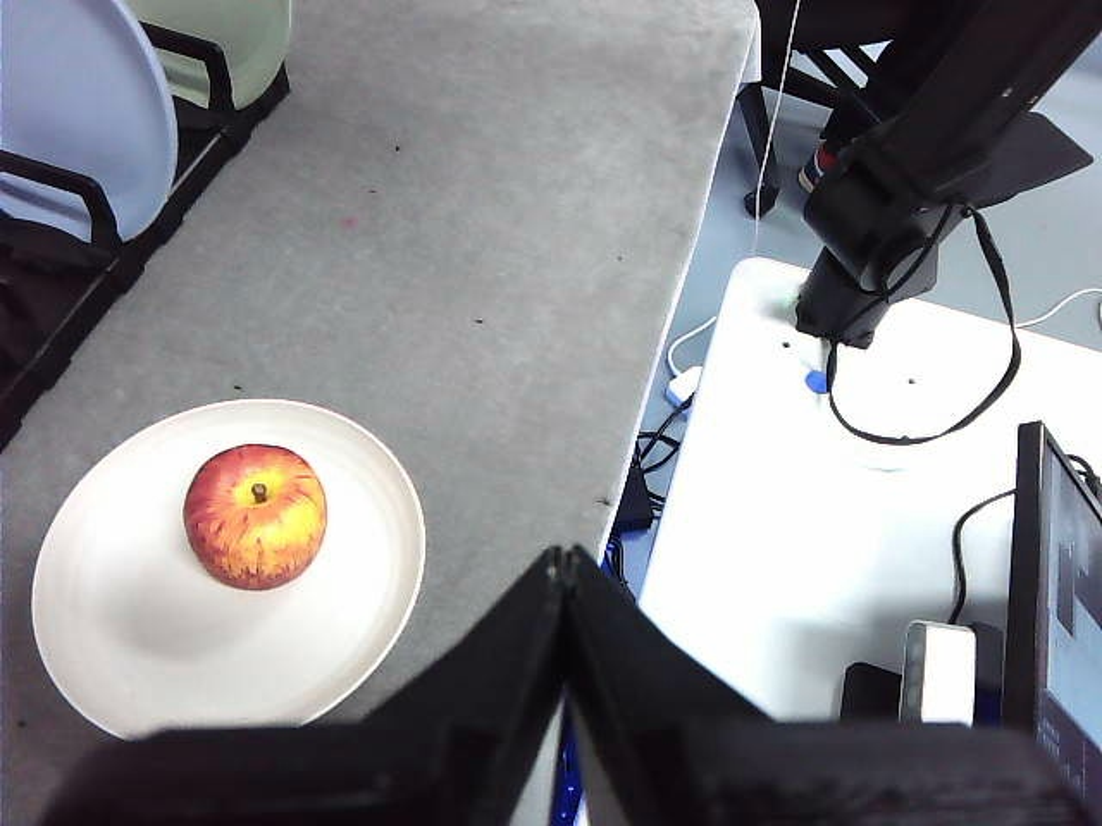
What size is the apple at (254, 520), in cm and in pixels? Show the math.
Actual size: about 7.9 cm
Edges: (254, 444), (254, 589)
Size in pixels = 589 - 444 = 145 px
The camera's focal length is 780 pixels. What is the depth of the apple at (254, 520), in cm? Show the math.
Distance = focal length * actual size / size in pixels = 780 * 7.9 / 145 = 42.5 cm
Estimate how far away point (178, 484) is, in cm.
46.5
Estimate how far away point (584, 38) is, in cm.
74.5
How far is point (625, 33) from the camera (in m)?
0.754
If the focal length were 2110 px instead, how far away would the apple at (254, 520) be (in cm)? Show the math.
Distance = focal length * actual size / size in pixels = 2110 * 7.9 / 145 = 115.0 cm
